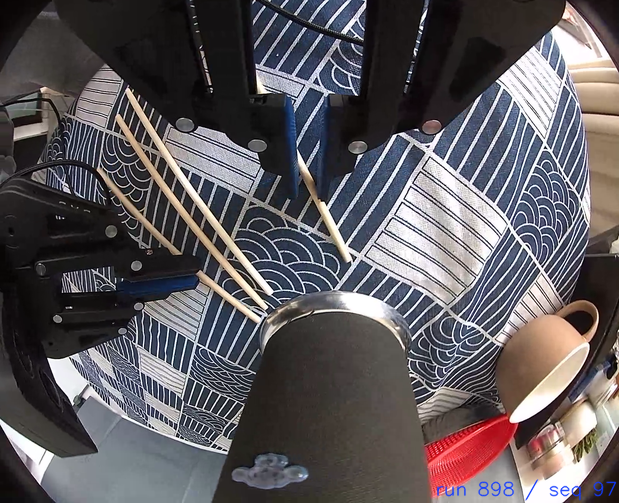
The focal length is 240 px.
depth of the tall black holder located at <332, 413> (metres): 0.079
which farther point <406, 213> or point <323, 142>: point <406, 213>
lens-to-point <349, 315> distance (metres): 0.140
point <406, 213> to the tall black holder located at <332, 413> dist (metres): 0.108
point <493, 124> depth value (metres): 0.096
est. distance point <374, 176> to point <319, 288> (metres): 0.077
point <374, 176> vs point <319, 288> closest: point <374, 176>
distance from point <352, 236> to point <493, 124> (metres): 0.116
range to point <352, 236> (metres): 0.136
